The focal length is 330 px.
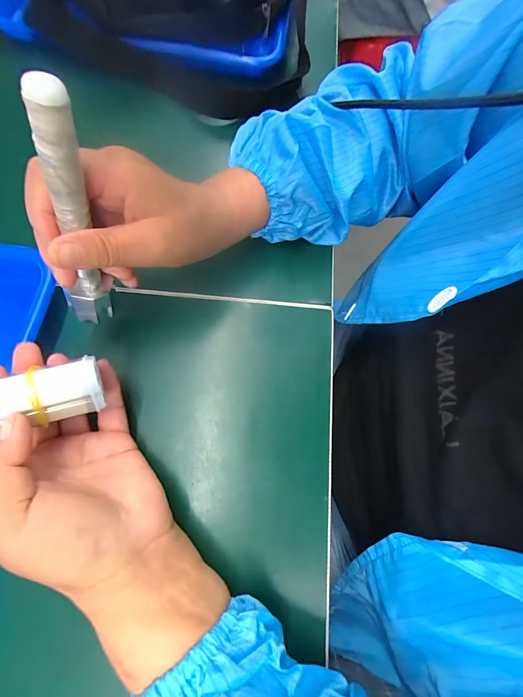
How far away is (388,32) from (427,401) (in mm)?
1021

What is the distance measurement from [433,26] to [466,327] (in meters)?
0.211

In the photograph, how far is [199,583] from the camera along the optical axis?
19.5cm

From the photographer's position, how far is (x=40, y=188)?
17.0 centimetres

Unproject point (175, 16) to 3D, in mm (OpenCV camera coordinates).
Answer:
(-100, -386, 386)

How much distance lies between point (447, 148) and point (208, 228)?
0.175 meters

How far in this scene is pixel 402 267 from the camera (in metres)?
0.258

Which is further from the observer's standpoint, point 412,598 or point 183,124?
point 183,124

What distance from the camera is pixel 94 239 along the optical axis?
0.600ft

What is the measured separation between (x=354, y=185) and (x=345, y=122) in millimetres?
54

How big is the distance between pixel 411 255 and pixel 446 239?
0.106ft

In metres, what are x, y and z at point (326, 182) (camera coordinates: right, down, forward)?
(0.054, -0.138, 0.274)

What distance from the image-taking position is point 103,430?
0.234 meters

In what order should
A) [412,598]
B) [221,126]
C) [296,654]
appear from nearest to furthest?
[412,598]
[296,654]
[221,126]

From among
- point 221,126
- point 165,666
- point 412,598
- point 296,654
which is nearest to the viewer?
point 165,666

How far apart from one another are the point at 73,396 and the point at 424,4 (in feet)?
3.488

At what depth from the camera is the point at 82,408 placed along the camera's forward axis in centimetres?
20.3

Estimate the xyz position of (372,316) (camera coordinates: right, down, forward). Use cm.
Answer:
(9.4, -2.7, 28.0)

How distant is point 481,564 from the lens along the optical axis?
0.465ft

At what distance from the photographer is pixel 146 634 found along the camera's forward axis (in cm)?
17.0

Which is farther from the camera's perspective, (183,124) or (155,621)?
(183,124)

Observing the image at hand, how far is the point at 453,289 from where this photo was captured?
0.661 feet

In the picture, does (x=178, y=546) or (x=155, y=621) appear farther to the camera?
(x=178, y=546)
